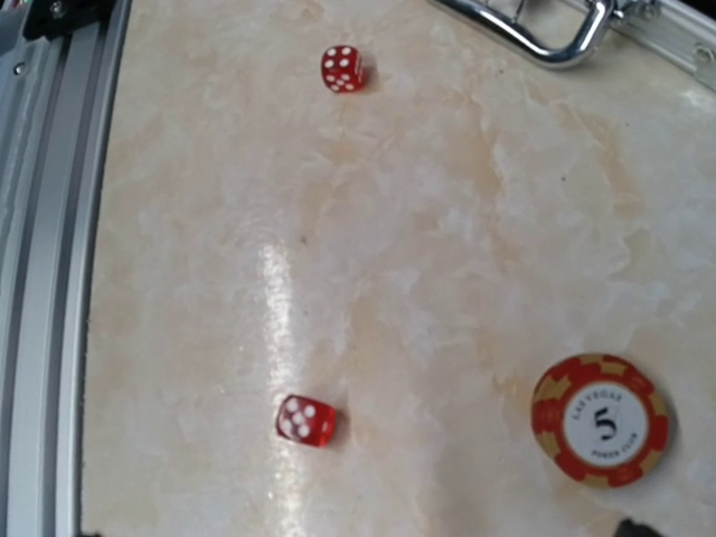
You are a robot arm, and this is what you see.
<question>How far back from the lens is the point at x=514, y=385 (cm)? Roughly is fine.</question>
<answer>Roughly 19cm from the viewpoint.</answer>
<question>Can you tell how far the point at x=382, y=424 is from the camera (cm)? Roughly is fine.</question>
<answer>Roughly 20cm.</answer>
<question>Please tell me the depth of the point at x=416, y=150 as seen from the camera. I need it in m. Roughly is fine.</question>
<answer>Somewhere near 0.24m.</answer>
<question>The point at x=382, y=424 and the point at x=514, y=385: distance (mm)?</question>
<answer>Somewhere around 48mm.</answer>
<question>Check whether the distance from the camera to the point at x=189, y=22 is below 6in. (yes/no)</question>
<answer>No.</answer>
